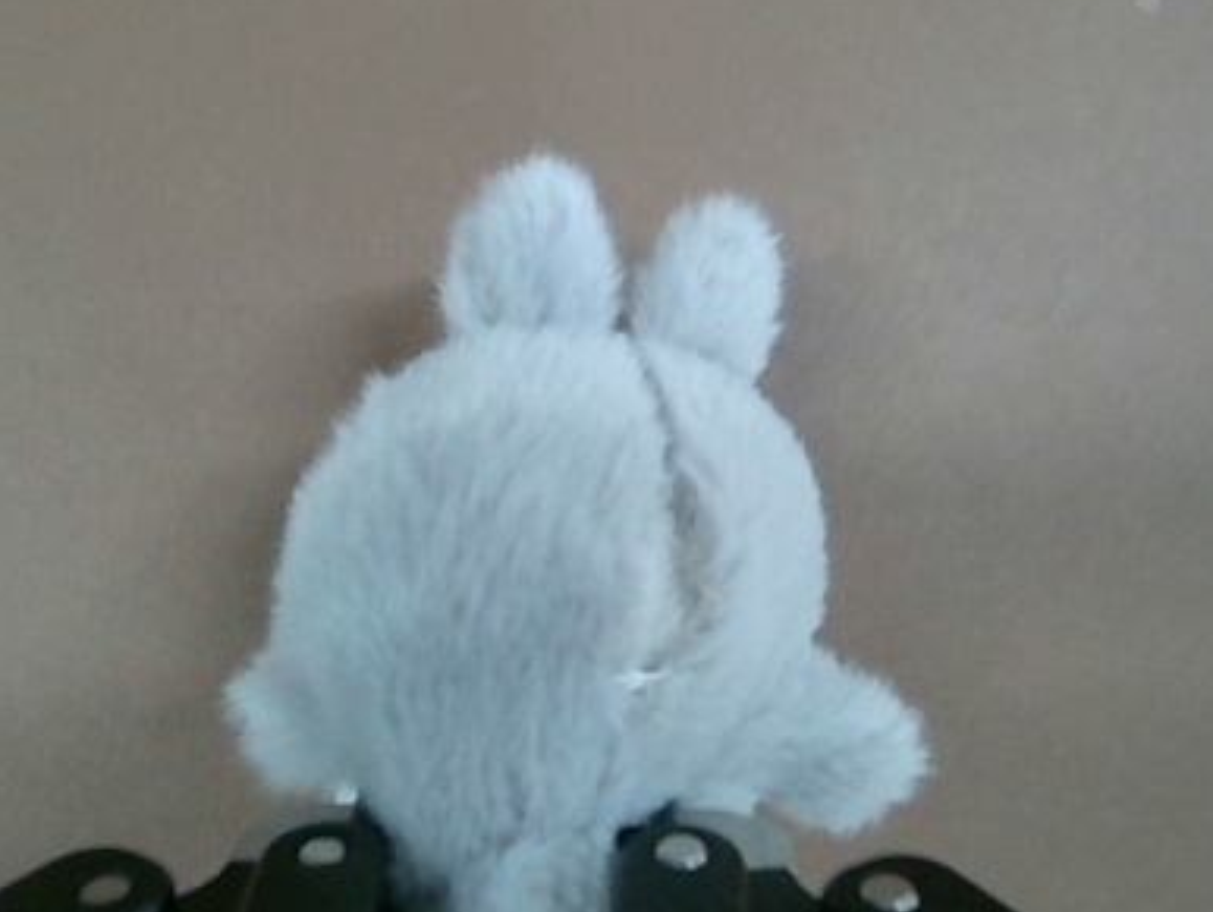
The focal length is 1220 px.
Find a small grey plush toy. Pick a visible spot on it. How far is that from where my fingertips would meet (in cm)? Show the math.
Where the fingertips would meet: at (530, 807), depth ≈ 16.4 cm
Small grey plush toy: at (551, 577), depth ≈ 12.4 cm
Ahead = object depth - fingertip depth = 12.4 - 16.4 = -4.0 cm
Right of the fingertips ≈ 0.5 cm
Down from the fingertips ≈ -3.9 cm
Total distance = sqrt(ahead^2 + right^2 + down^2) = sqrt((-4.0)^2 + 0.5^2 + (-3.9)^2) = 5.6 cm
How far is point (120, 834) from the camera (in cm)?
18.1
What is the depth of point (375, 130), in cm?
20.2
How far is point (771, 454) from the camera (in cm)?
13.8
